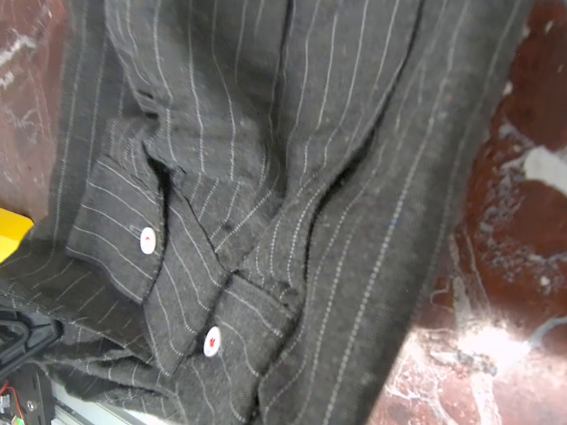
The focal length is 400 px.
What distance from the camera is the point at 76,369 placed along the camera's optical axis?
226 millimetres

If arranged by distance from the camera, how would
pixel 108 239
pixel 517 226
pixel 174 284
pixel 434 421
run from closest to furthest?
pixel 517 226, pixel 434 421, pixel 174 284, pixel 108 239

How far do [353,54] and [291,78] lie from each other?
0.026 meters

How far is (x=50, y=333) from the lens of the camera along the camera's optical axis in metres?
0.193

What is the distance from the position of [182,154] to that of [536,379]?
6.06 inches

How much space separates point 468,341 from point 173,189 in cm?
13.6

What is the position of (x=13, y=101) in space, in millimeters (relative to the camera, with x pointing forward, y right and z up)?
(329, -213, 81)

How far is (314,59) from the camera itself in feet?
0.489

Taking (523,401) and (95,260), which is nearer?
(523,401)

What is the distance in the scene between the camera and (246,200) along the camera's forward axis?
0.525 feet

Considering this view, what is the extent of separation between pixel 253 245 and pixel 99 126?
4.59 inches

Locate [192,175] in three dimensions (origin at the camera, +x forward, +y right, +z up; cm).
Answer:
(17.6, -3.9, 1.4)

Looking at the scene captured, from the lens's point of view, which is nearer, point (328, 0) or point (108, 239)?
point (328, 0)

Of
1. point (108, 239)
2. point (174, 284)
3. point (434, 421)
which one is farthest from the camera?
point (108, 239)

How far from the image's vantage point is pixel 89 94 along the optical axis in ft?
0.710

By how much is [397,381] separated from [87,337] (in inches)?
5.89

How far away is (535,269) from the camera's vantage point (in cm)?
12.7

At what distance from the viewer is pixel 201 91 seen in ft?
0.512

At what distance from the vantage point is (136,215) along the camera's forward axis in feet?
0.642

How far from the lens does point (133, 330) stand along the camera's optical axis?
18.7 cm

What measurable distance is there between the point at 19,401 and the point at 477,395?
417 millimetres

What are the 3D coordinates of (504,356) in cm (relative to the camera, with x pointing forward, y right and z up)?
(13.5, 7.7, -4.7)

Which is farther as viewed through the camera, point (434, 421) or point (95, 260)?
point (95, 260)
